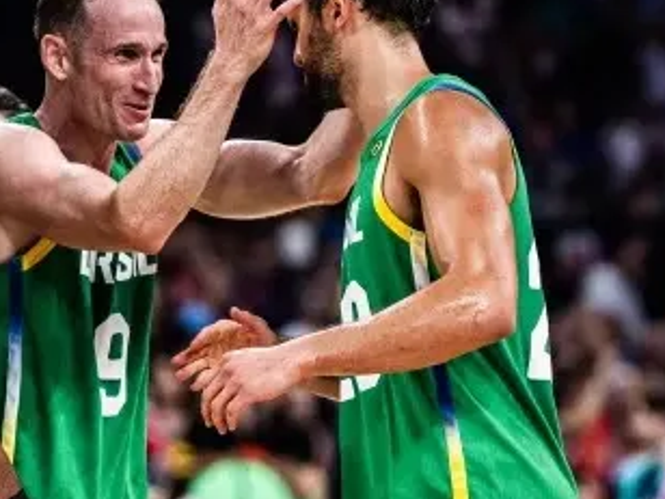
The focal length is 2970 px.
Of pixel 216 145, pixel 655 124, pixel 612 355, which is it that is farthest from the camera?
pixel 655 124

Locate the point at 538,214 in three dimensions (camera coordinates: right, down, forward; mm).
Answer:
(1569, -263, 22787)

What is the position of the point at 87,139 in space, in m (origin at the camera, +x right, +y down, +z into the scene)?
(-0.61, -0.27, 7.33)

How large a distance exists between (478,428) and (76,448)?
3.28ft

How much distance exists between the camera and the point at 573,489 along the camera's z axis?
6767mm

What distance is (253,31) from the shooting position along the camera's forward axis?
6.62 metres

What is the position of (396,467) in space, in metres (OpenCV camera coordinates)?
(0.14, 0.49, 6.72)

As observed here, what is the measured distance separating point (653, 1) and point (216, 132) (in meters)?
18.9

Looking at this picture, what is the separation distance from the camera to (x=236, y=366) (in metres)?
6.47

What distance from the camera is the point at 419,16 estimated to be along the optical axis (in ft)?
22.9

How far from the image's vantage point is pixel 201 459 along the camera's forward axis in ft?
50.9

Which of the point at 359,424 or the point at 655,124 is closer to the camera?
the point at 359,424

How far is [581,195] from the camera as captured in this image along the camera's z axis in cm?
2301

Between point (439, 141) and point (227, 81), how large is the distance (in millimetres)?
486

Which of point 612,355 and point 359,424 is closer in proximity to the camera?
point 359,424

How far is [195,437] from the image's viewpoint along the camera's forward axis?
53.7ft

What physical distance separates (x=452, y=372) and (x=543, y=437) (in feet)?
0.88

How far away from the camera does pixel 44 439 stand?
7.01 m

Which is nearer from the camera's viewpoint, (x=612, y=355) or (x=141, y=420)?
(x=141, y=420)

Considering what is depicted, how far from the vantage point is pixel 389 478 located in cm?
673

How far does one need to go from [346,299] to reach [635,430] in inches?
355

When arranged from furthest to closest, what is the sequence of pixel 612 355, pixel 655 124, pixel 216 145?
pixel 655 124 → pixel 612 355 → pixel 216 145

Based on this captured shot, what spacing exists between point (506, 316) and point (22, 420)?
1265 mm
